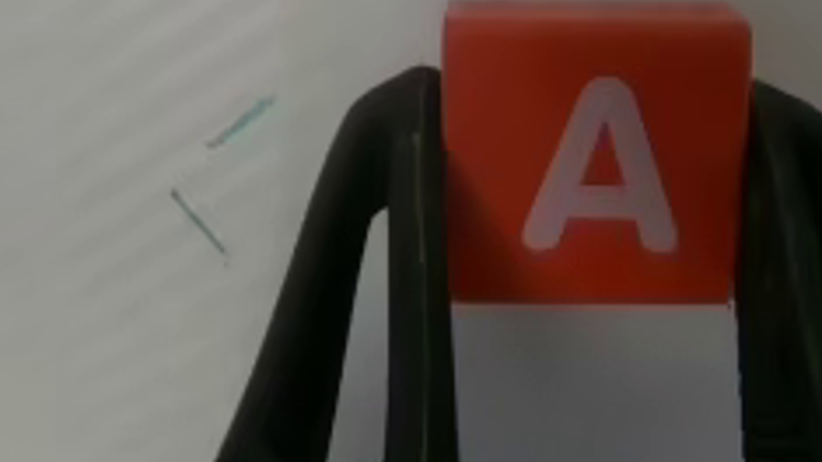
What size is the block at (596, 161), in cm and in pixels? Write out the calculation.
True size ≈ 3.0 cm
Opposite edges: (596, 5), (596, 302)
Size in the image = 302 − 5 = 297 px
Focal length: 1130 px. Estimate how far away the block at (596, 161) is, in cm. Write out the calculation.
Depth = focal length × true size / size in the image = 1130 × 3.0 / 297 = 11.4 cm
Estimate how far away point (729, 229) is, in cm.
11.4
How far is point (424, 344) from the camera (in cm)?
8.9
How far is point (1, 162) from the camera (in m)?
0.136
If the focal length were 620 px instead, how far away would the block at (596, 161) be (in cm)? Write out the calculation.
Depth = focal length × true size / size in the image = 620 × 3.0 / 297 = 6.3 cm
